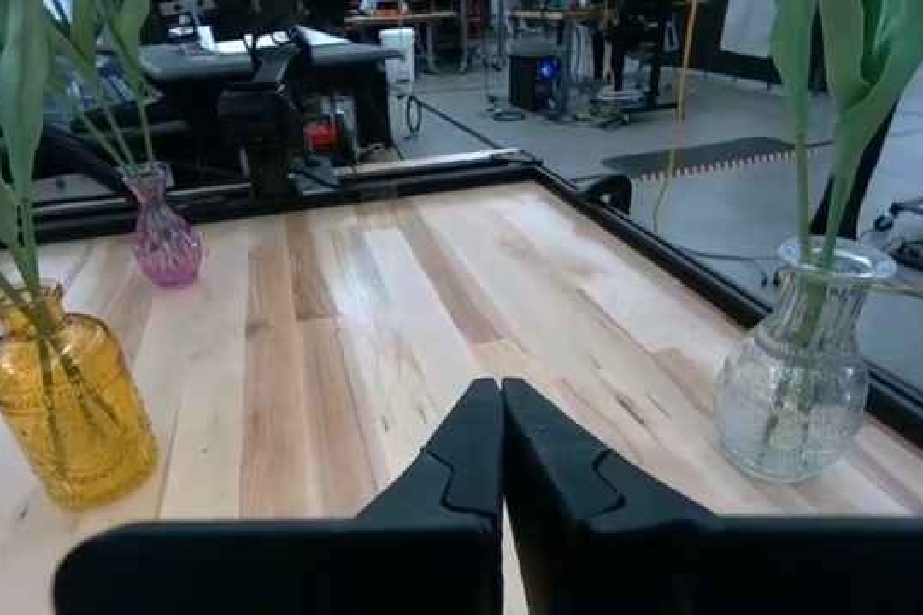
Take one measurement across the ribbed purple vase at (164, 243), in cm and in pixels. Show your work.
True size ≈ 11.0 cm
Opposite edges: (136, 178), (183, 286)
Apparent size = √((183 − 136)² + (286 − 178)²) = 118 px
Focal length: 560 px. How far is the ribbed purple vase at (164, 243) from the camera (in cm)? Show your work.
Depth = focal length × true size ÷ apparent size = 560 × 11.0 ÷ 118 = 52.2 cm
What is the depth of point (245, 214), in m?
0.724
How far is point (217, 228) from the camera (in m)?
0.695
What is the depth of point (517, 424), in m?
0.085
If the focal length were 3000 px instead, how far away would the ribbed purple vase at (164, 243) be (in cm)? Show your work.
Depth = focal length × true size ÷ apparent size = 3000 × 11.0 ÷ 118 = 279.7 cm
